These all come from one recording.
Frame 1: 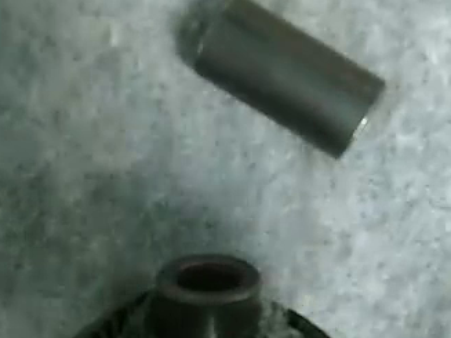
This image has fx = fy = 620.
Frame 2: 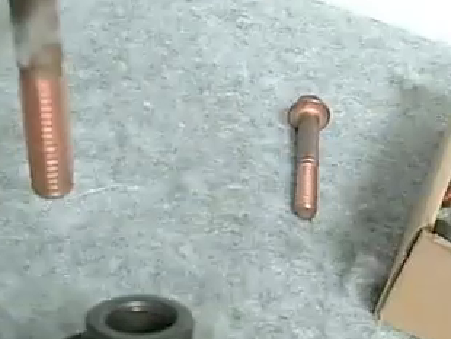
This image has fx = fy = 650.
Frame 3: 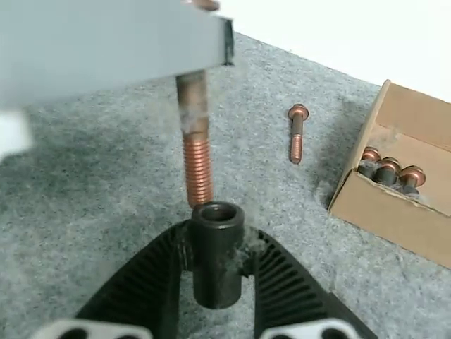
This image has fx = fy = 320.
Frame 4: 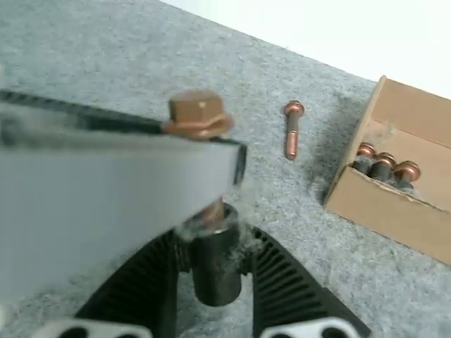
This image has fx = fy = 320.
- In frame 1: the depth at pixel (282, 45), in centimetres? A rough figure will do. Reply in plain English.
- Somewhere near 11 centimetres.
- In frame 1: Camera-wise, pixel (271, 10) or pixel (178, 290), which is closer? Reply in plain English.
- Pixel (178, 290) is closest.
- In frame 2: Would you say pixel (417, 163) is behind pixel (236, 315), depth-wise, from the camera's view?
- yes
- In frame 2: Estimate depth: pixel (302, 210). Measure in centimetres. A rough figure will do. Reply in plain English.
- Depth: 28 centimetres.
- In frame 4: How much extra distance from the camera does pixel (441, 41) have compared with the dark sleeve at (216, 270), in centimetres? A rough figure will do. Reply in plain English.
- Approximately 25 centimetres.
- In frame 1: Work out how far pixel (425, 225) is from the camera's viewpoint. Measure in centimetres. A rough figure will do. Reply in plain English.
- Around 12 centimetres.
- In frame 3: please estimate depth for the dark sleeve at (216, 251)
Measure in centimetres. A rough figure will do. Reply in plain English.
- The camera is 10 centimetres from the dark sleeve at (216, 251).
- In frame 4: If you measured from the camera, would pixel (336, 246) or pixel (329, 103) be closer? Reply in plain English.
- Pixel (336, 246).
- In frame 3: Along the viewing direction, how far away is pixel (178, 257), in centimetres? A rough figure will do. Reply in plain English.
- The depth is 11 centimetres.
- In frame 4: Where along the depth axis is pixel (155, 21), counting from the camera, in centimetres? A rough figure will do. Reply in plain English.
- Estimated at 46 centimetres.
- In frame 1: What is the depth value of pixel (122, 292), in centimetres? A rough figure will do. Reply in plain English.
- Close to 12 centimetres.
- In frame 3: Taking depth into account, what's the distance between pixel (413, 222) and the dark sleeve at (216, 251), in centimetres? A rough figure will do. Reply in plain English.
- Roughly 17 centimetres in a straight line.
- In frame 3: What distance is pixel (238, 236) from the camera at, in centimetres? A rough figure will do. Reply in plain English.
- Roughly 10 centimetres.
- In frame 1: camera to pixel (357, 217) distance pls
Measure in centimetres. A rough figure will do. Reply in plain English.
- 12 centimetres from the camera.
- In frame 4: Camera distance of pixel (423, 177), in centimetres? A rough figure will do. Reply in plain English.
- About 29 centimetres from the camera.
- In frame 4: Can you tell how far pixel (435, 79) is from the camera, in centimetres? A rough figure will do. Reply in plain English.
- Approximately 38 centimetres.
